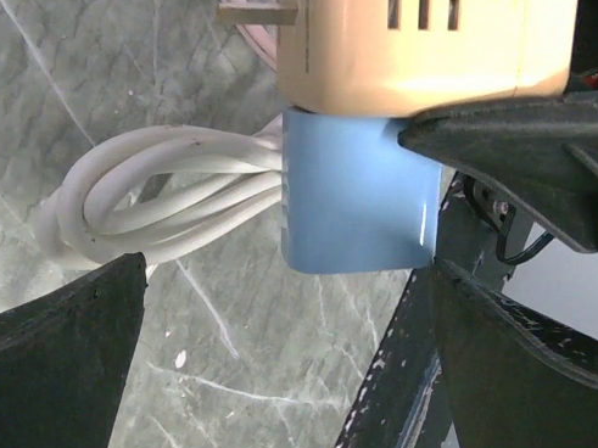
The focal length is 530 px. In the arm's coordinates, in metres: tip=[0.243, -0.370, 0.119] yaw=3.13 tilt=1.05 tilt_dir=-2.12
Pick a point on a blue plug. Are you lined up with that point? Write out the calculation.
Blue plug: pixel (357, 196)
Spot straight below the gripper: (286, 266)
Gap right in the image ≈ 0.000 m
Gap up in the image ≈ 0.021 m
Image right, in the arm's axes = (cos(yaw), sin(yaw)) = (cos(3.13), sin(3.13)) = (-1.000, 0.012)
Image up, in the arm's axes = (-sin(yaw), cos(yaw)) = (-0.012, -1.000)
Move = gap right × image right + gap up × image up = 0.000 × (-1.000, 0.012) + 0.021 × (-0.012, -1.000) = (0.000, -0.021) m
New position = tip + move = (0.243, -0.370) + (0.000, -0.021) = (0.243, -0.391) m
Length of the move = √(0.000² + (-0.021)²) = 0.021 m
Lined up (within 0.02 m)? 0.021 ≥ 0.02, so no
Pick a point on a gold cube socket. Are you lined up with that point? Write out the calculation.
Gold cube socket: pixel (426, 9)
Spot straight below the gripper: (286, 266)
Gap right in the image ≈ -0.009 m (as if seen from straight overhead; perspective puts the point's pixel right of the landing spot)
Gap up in the image ≈ 0.059 m
Image right, in the arm's axes = (cos(yaw), sin(yaw)) = (cos(3.13), sin(3.13)) = (-1.000, 0.012)
Image up, in the arm's axes = (-sin(yaw), cos(yaw)) = (-0.012, -1.000)
Move = gap right × image right + gap up × image up = -0.009 × (-1.000, 0.012) + 0.059 × (-0.012, -1.000) = (0.008, -0.059) m
New position = tip + move = (0.243, -0.370) + (0.008, -0.059) = (0.251, -0.429) m
Length of the move = √(0.008² + (-0.059)²) = 0.060 m
Lined up (within 0.02 m)? 0.060 ≥ 0.02, so no
